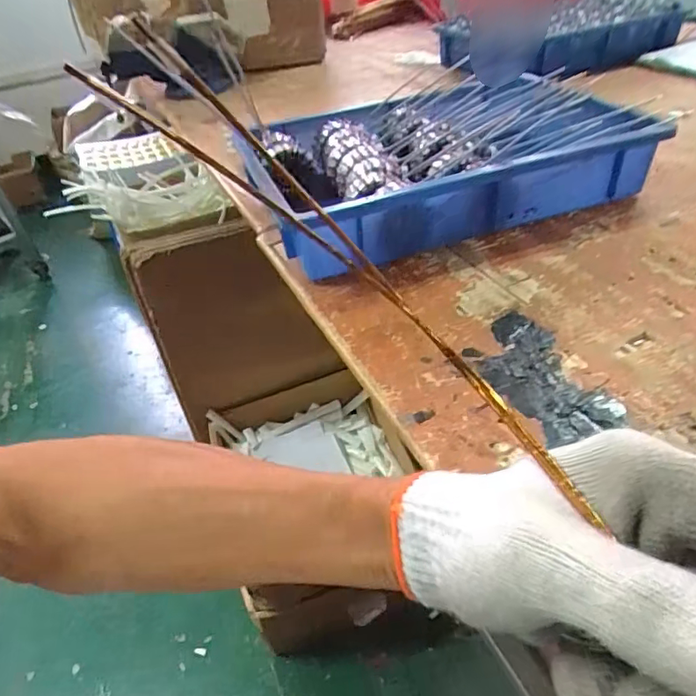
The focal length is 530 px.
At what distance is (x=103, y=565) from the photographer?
10.59 inches

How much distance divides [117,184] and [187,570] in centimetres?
121.2

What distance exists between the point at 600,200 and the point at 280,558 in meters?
0.546

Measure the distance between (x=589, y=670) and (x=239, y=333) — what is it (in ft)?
2.988

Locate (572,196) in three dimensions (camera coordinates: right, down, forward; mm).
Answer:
(247, -167, 588)

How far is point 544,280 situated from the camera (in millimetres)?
511

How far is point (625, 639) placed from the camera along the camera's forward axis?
13.9 cm

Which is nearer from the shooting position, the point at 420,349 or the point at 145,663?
the point at 420,349

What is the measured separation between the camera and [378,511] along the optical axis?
229 millimetres

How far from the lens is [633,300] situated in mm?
476

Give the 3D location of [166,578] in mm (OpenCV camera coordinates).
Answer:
(-90, 115, 264)

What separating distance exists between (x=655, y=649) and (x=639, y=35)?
1.386m

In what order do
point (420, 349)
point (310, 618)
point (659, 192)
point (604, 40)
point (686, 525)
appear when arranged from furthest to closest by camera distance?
point (604, 40), point (310, 618), point (659, 192), point (420, 349), point (686, 525)

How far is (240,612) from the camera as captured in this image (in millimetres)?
1081

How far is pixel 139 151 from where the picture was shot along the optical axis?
176.6cm

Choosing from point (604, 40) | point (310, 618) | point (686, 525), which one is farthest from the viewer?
point (604, 40)

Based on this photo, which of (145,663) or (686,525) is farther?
(145,663)

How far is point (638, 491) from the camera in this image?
17.3cm

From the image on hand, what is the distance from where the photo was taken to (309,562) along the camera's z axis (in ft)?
0.800

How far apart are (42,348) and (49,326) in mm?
95

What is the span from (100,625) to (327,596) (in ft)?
1.781

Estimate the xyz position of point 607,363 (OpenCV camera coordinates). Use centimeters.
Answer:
(20.2, 1.2, 41.5)

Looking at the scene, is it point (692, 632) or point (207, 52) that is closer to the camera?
point (692, 632)
